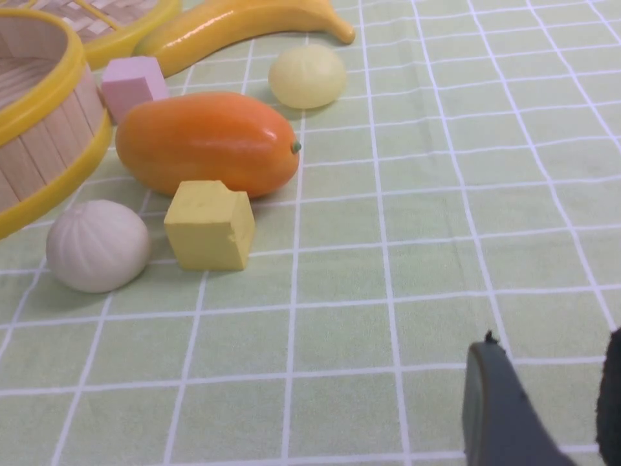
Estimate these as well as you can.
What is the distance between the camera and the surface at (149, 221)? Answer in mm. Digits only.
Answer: 345
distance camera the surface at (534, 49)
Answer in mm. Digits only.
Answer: 413
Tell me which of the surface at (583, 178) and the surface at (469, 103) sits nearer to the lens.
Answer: surface at (583, 178)
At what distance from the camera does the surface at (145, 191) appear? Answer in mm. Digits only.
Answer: 366
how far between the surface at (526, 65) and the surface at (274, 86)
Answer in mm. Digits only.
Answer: 173
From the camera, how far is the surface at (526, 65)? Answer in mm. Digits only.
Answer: 399
